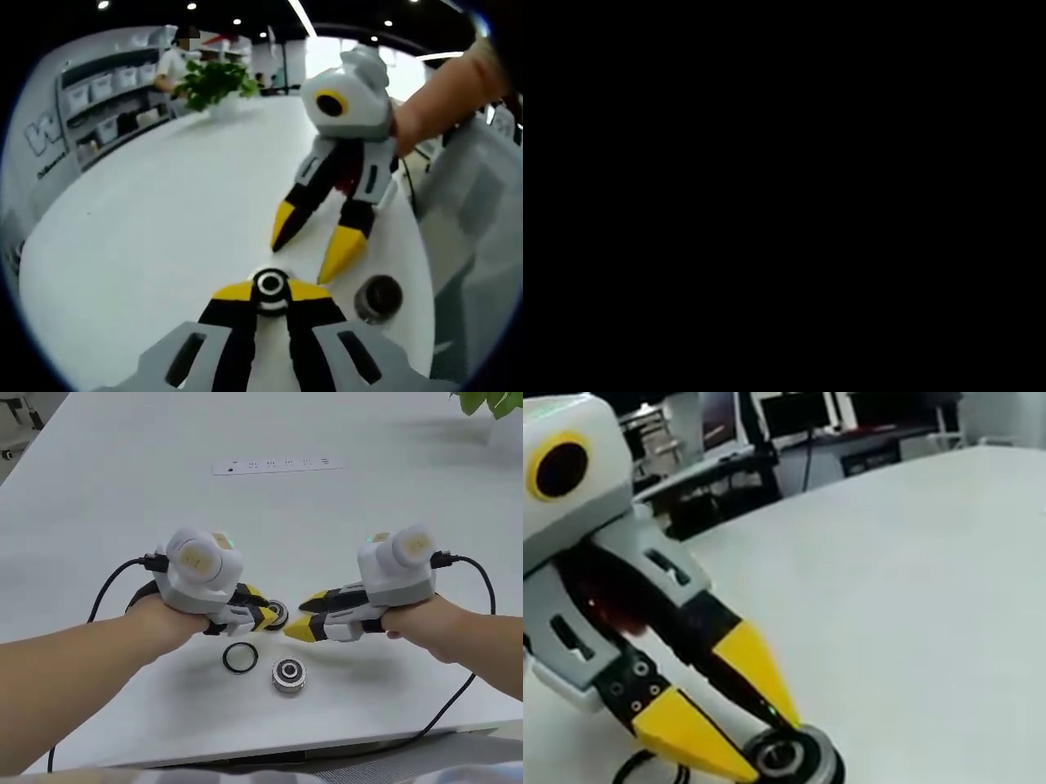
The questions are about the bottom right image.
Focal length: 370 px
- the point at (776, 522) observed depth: 55 centimetres
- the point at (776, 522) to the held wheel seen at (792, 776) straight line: 46 centimetres
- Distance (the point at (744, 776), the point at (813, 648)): 12 centimetres
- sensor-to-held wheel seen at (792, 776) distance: 12 centimetres
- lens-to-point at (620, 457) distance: 14 centimetres
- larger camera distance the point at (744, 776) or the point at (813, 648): The point at (813, 648)
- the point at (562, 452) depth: 11 centimetres
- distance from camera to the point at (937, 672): 18 centimetres
